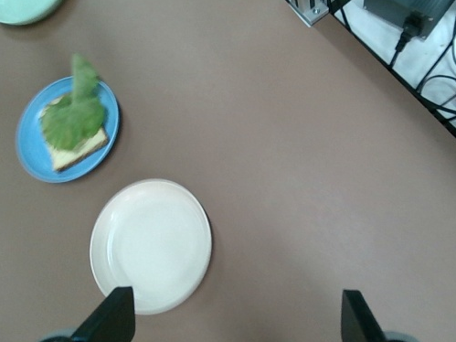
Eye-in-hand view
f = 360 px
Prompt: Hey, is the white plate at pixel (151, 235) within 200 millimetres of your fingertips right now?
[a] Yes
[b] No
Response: b

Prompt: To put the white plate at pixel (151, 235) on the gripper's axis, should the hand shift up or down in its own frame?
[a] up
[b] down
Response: b

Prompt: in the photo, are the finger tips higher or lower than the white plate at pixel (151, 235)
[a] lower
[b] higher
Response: a

